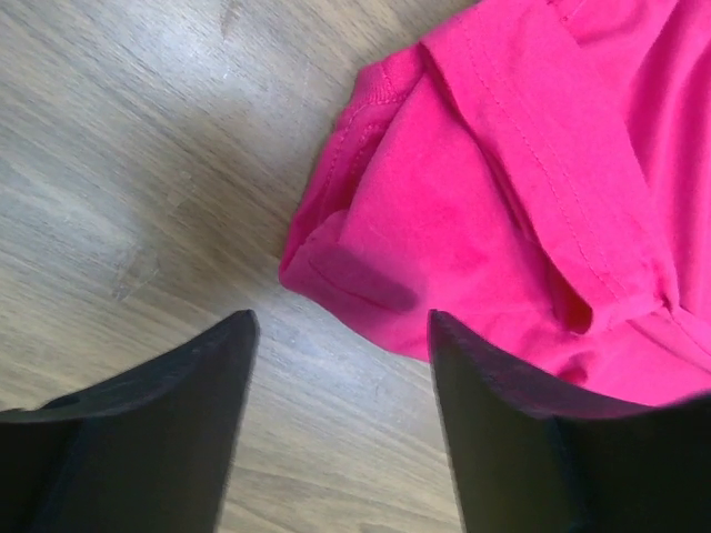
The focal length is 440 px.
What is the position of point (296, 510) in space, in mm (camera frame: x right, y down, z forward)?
(-31, 116, 210)

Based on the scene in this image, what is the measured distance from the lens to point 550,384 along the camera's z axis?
82 millimetres

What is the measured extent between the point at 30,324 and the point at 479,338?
14.9 cm

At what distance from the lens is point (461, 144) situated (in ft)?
0.52

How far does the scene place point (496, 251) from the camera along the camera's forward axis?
0.592ft

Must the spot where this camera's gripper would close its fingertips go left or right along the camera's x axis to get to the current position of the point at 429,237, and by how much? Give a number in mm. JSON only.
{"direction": "right", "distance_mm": 33}

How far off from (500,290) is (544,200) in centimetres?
4.1

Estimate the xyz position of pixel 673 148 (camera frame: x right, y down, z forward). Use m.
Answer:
(0.153, -0.061, 0.209)

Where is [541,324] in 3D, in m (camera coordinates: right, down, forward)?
(0.085, 0.024, 0.201)

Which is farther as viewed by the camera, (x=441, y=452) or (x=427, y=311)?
(x=441, y=452)

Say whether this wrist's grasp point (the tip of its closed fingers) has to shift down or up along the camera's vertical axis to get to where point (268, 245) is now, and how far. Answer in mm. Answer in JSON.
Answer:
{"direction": "up", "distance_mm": 26}

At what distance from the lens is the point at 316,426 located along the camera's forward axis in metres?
0.20

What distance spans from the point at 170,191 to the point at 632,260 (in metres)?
0.20

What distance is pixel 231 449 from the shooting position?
12.4 centimetres

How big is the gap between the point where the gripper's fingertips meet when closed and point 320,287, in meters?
0.02

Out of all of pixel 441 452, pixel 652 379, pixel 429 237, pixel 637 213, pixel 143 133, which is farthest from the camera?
pixel 652 379

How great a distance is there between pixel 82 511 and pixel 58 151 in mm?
118

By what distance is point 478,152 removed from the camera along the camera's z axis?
0.16 meters

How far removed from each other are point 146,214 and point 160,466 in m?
0.10

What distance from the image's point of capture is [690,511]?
1.53 inches

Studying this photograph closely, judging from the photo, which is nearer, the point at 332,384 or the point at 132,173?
the point at 132,173

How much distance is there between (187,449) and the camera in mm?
92

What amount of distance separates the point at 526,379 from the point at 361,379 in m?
0.12

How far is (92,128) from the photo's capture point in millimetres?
137

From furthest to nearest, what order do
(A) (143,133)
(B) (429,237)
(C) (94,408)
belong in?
(B) (429,237)
(A) (143,133)
(C) (94,408)

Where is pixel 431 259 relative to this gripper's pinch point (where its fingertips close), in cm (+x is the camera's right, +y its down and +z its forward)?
(3.4, -2.1, 1.9)

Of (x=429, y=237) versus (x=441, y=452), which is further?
(x=441, y=452)
